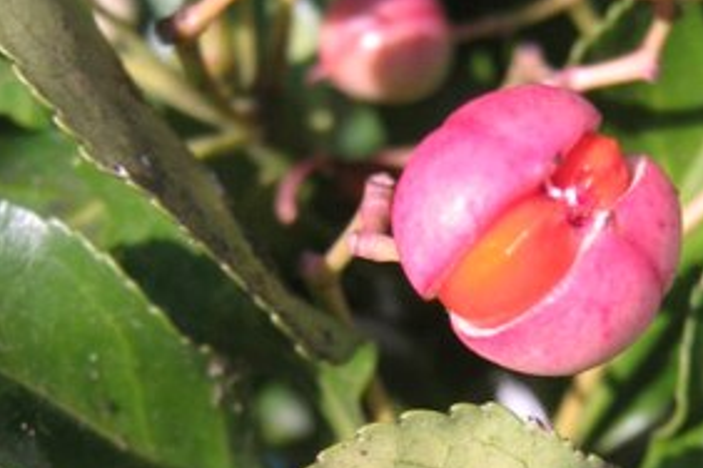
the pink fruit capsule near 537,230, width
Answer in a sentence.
Width-wise, the pink fruit capsule near 537,230 comes in at 10mm.
